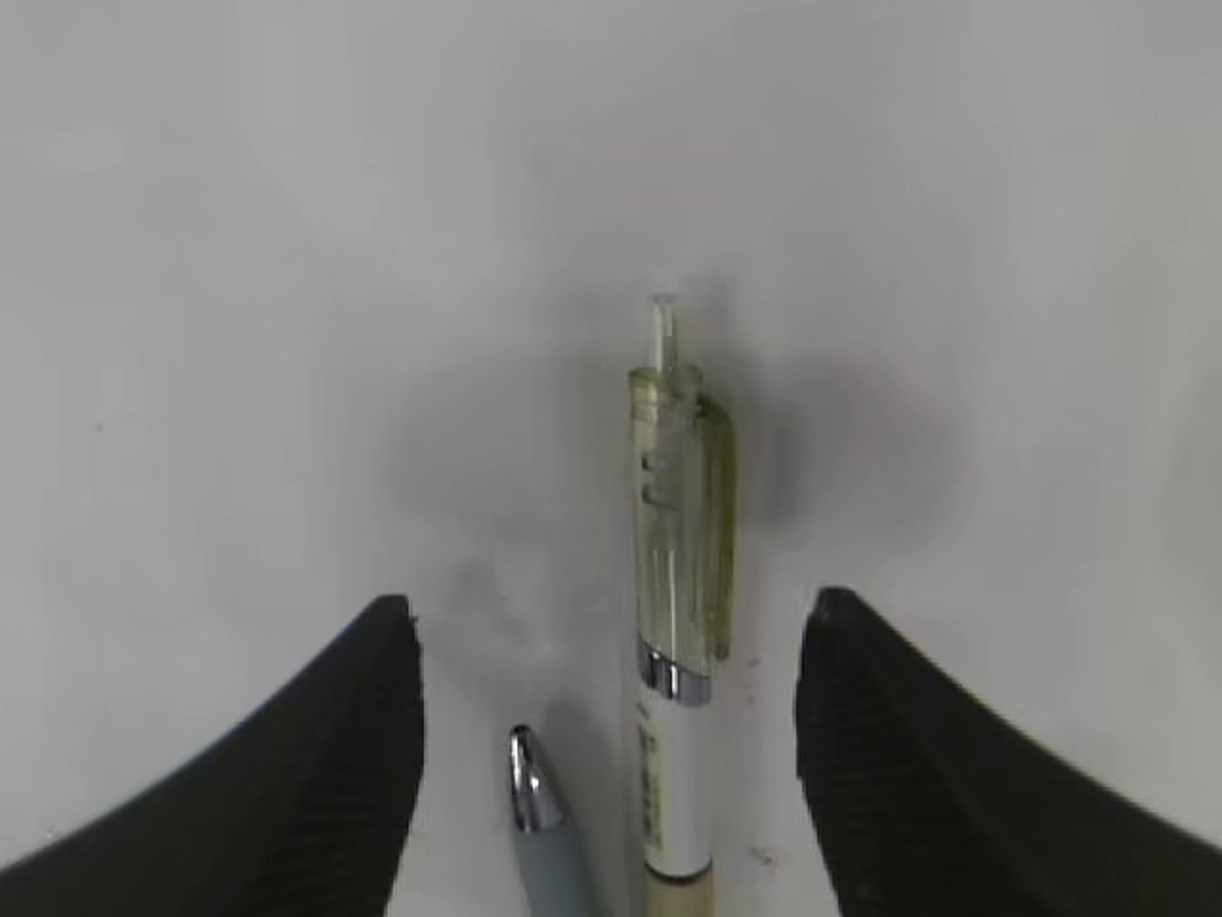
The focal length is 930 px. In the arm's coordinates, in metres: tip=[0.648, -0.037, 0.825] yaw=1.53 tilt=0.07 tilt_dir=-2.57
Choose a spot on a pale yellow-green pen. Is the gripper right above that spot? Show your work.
Pale yellow-green pen: pixel (680, 629)
Spot straight below the gripper: (609, 519)
Error right in the picture ~ 0.012 m
Error up in the picture ~ -0.015 m
Picture right, in the arm's axes = (cos(yaw), sin(yaw)) = (cos(1.53), sin(1.53)) = (0.041, 0.999)
Picture up, in the arm's axes = (-sin(yaw), cos(yaw)) = (-0.999, 0.041)
Move = error right * picture right + error up * picture up = 0.012 * (0.041, 0.999) + (-0.015) * (-0.999, 0.041) = (0.015, 0.011) m
Goal = tip + move = (0.648, -0.037) + (0.015, 0.011) = (0.663, -0.026) m
Length of the move = sqrt(0.015**2 + 0.011**2) = 0.019 m
Lined up (within 0.02 m)? 0.019 < 0.02, so yes
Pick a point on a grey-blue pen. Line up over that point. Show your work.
Grey-blue pen: pixel (545, 830)
Spot straight below the gripper: (609, 519)
Error right in the picture ~ -0.010 m
Error up in the picture ~ -0.051 m
Picture right, in the arm's axes = (cos(yaw), sin(yaw)) = (cos(1.53), sin(1.53)) = (0.041, 0.999)
Picture up, in the arm's axes = (-sin(yaw), cos(yaw)) = (-0.999, 0.041)
Move = error right * picture right + error up * picture up = -0.010 * (0.041, 0.999) + (-0.051) * (-0.999, 0.041) = (0.051, -0.012) m
Goal = tip + move = (0.648, -0.037) + (0.051, -0.012) = (0.699, -0.049) m
Length of the move = sqrt(0.051**2 + (-0.012)**2) = 0.052 m
Lined up before the move (within 0.02 m)? 0.052 >= 0.02, so no
